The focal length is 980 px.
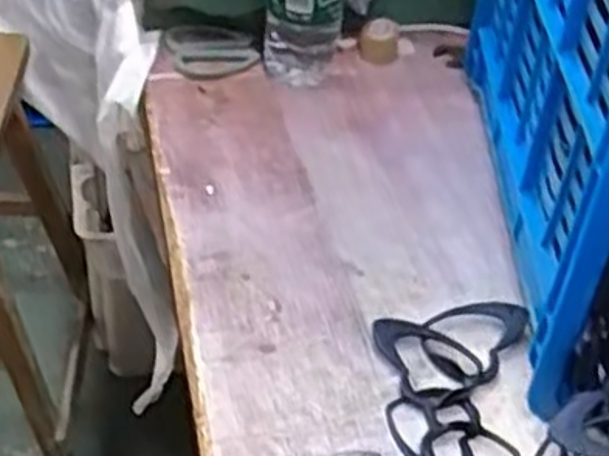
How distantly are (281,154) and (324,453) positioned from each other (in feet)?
0.915

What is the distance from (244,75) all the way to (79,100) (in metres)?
0.531

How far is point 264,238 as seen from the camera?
28.01 inches

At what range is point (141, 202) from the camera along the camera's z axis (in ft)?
3.140

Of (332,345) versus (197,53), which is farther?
(197,53)

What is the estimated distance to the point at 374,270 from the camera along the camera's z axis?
2.300 feet

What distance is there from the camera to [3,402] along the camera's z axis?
1.478 metres

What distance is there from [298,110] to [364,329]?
256 mm

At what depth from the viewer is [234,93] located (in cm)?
85.7

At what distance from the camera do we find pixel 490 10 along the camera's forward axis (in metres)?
0.830

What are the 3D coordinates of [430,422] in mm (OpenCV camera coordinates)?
(75, 117, 590)

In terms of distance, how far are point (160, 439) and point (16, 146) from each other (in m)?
0.478

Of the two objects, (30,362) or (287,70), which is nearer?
(287,70)

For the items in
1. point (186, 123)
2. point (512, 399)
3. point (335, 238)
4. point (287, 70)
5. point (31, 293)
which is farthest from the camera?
point (31, 293)

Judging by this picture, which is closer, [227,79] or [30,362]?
[227,79]

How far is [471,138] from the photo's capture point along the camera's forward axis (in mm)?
835

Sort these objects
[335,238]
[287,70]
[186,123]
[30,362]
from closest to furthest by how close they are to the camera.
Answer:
[335,238]
[186,123]
[287,70]
[30,362]

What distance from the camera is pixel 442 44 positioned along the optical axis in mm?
948

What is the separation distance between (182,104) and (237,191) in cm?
12.1

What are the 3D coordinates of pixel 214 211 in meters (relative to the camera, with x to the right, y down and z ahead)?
(-0.067, -0.012, 0.730)

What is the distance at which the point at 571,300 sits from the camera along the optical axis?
545 mm

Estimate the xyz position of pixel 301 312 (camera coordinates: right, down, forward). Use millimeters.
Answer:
(-2, 57, 660)

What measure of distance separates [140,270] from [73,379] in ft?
1.519
